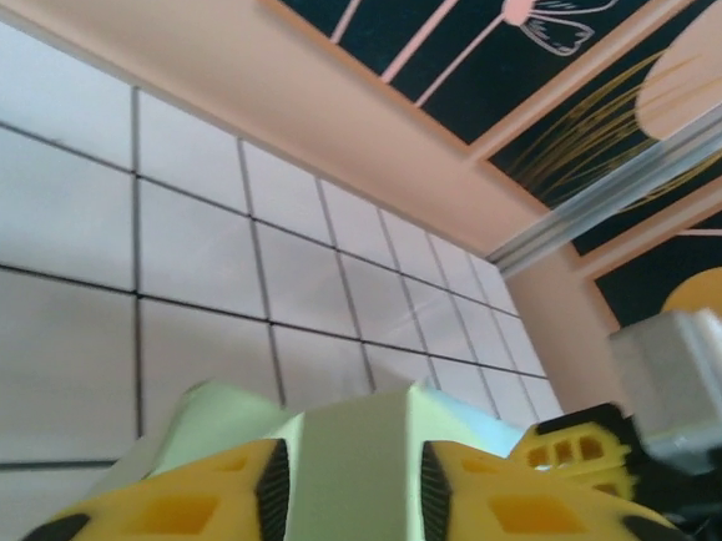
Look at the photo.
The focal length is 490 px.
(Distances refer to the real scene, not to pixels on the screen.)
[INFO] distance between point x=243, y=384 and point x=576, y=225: 645mm
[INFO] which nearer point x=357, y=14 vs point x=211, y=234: point x=211, y=234
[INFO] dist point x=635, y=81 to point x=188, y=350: 596mm
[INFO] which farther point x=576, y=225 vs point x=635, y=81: point x=576, y=225
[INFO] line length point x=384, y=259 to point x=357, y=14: 241mm
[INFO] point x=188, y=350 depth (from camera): 298mm
